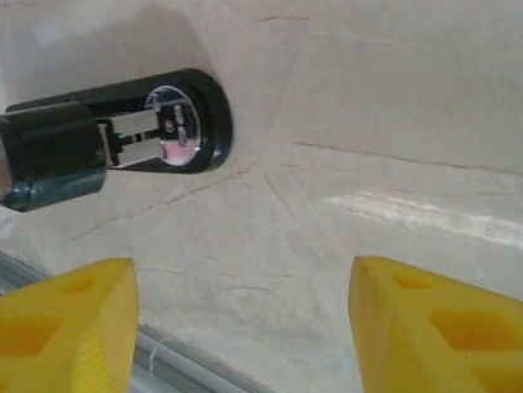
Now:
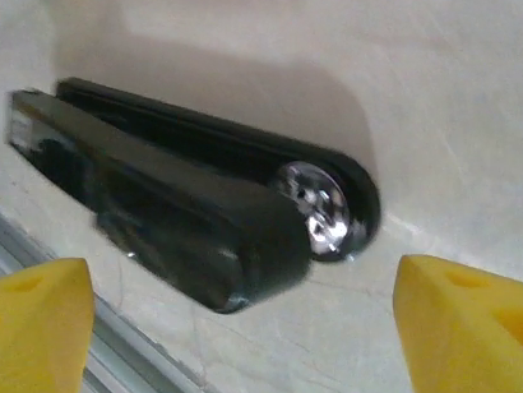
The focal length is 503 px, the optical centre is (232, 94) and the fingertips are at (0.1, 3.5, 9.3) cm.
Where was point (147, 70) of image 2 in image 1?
[56, 71]
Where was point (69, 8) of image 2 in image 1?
[0, 47]
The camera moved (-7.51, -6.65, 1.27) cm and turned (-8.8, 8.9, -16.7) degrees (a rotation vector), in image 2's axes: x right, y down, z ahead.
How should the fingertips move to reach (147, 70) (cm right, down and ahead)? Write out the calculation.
Same point in image 1: (56, 71)
Lens distortion: small
With the camera's turn undone = (56, 71) rotated by (8.8, -8.9, 16.7) degrees = (-15, -78)
Parallax in x = -15 - 147 = -162 px
Pixels from centre = -15 - 232 = -247 px
Depth = (focal length × move right - pixels from centre × move ahead) / parallax = (503 × (-7.51) - (-247) × 1.27) / (-162) = (-3777.53 - (-313.69)) / (-162) = -3463.84 / (-162) = 21.4 cm
Right of the camera = (x - centre x) × depth / focal length = (147 - 232) × 21.4 / 503 = -3.6 cm
Down from the camera = (y - centre y) × depth / focal length = (70 - 94) × 21.4 / 503 = -1.0 cm
From the fingertips = (right, down, depth) - fingertips = (-3.6, -1.0, 21.4) - (0.1, 3.5, 9.3) = (-3.7, -4.5, 12.1) cm
If I closed now, would that point be between the fingertips? no
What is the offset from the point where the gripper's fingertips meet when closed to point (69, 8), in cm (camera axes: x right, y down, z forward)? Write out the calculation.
Same point in image 1: (0, 47)
Lens distortion: small
With the camera's turn undone = (0, 47) rotated by (8.8, -8.9, 16.7) degrees = (-74, -126)
Parallax in x = -74 - 69 = -143 px
Pixels from centre = -74 - 232 = -306 px
Depth = (focal length × move right - pixels from centre × move ahead) / parallax = (503 × (-7.51) - (-306) × 1.27) / (-143) = (-3777.53 - (-388.62)) / (-143) = -3388.91 / (-143) = 23.7 cm
Right of the camera = (x - centre x) × depth / focal length = (69 - 232) × 23.7 / 503 = -7.7 cm
Down from the camera = (y - centre y) × depth / focal length = (8 - 94) × 23.7 / 503 = -4.1 cm
From the fingertips = (right, down, depth) - fingertips = (-7.7, -4.1, 23.7) - (0.1, 3.5, 9.3) = (-7.8, -7.6, 14.4) cm
If I closed now, would that point be between the fingertips? no
